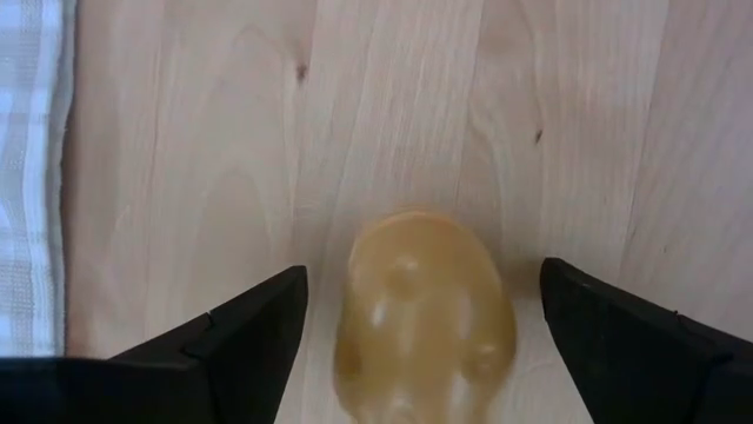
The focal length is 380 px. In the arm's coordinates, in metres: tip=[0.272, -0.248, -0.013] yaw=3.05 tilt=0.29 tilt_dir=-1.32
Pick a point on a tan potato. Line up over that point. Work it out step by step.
Tan potato: at (425, 312)
Spot straight below the gripper: (415, 282)
Error right in the picture: about 0.002 m
Error up in the picture: about -0.004 m
Picture right, in the arm's axes = (cos(yaw), sin(yaw)) = (cos(3.05), sin(3.05)) = (-0.996, 0.091)
Picture up, in the arm's axes = (-sin(yaw), cos(yaw)) = (-0.091, -0.996)
Move = error right * picture right + error up * picture up = 0.002 * (-0.996, 0.091) + (-0.004) * (-0.091, -0.996) = (-0.002, 0.004) m
Goal = tip + move = (0.272, -0.248) + (-0.002, 0.004) = (0.270, -0.244) m
Length of the move = sqrt((-0.002)^2 + 0.004^2) = 0.004 m
Lined up before moving (within 0.02 m)? 0.004 < 0.02, so yes
